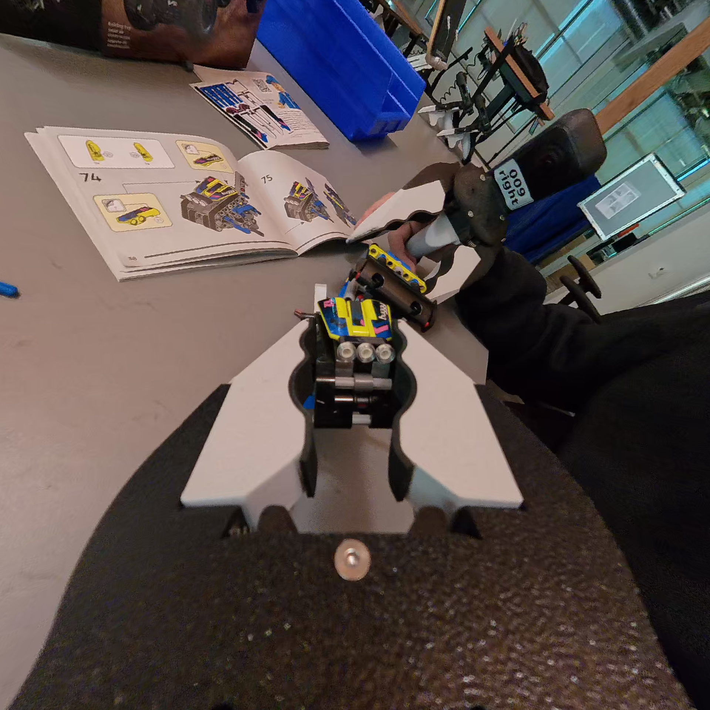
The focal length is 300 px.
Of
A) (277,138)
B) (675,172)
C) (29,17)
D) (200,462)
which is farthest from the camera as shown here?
(675,172)

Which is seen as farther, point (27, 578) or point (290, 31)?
point (290, 31)

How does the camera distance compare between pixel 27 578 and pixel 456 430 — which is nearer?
pixel 456 430

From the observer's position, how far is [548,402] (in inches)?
16.02

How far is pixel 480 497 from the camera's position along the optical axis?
6.4 centimetres

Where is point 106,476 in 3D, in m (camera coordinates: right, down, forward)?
(-0.103, 0.051, 0.124)

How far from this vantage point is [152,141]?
0.208 m

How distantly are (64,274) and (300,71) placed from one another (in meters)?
0.480

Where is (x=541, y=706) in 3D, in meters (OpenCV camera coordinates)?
(0.023, 0.043, 0.037)

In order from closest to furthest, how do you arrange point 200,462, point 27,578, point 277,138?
point 200,462 → point 27,578 → point 277,138

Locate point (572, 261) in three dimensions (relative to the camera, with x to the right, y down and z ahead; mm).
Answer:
(1033, -445, 1415)

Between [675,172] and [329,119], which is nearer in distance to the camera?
[329,119]

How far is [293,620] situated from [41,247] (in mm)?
203

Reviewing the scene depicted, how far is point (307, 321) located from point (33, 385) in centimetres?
11.6

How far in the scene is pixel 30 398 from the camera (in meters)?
0.121

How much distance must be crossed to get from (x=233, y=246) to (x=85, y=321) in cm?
9.8

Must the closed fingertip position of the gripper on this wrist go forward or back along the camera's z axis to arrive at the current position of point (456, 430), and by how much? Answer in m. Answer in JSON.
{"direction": "back", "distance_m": 0.073}

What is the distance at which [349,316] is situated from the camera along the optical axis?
0.132m

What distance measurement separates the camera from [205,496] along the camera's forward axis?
6.3cm

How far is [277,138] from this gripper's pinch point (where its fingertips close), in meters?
0.296

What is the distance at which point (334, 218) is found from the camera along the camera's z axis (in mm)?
296

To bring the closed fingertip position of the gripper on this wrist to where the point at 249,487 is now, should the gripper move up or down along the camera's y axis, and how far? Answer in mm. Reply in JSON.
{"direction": "down", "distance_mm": 43}

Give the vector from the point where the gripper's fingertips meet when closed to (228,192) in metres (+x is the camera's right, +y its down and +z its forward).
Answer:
(-0.095, -0.108, 0.072)

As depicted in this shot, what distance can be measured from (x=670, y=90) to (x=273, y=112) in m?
7.705

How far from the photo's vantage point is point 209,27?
0.934 feet

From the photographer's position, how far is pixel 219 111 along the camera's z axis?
292 mm
